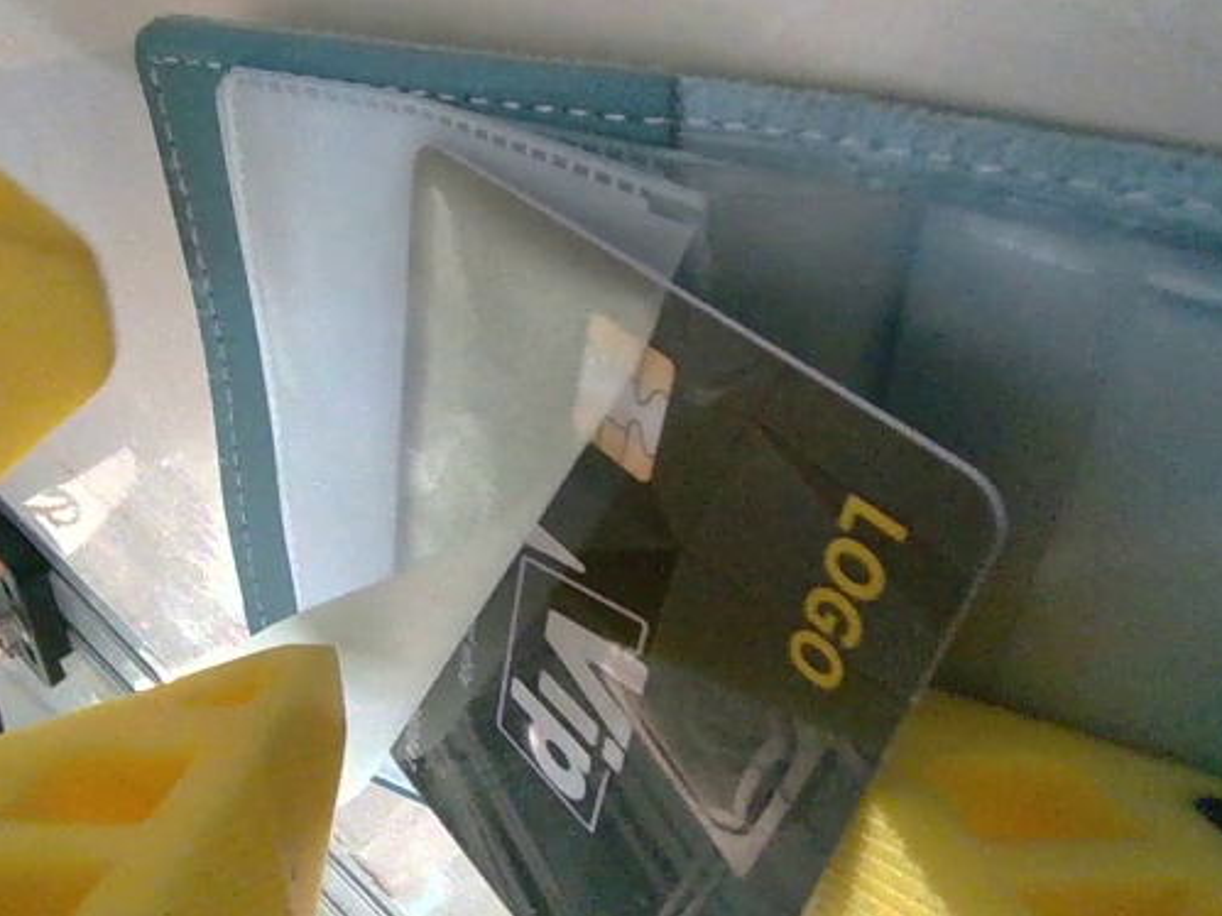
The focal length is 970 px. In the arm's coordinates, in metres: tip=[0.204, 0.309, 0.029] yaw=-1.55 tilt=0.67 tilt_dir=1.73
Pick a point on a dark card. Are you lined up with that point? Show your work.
Dark card: at (743, 669)
Spot straight below the gripper: (555, 691)
Error right in the image ≈ 0.018 m
Error up in the image ≈ 0.019 m
Image right, in the arm's axes = (cos(yaw), sin(yaw)) = (cos(-1.55), sin(-1.55)) = (0.021, -1.000)
Image up, in the arm's axes = (-sin(yaw), cos(yaw)) = (1.000, 0.021)
Move = error right × image right + error up × image up = 0.018 × (0.021, -1.000) + 0.019 × (1.000, 0.021) = (0.019, -0.018) m
New position = tip + move = (0.204, 0.309) + (0.019, -0.018) = (0.223, 0.291) m
Distance to move = √(0.019² + (-0.018)²) = 0.026 m
Lined up (within 0.02 m)? 0.026 ≥ 0.02, so no
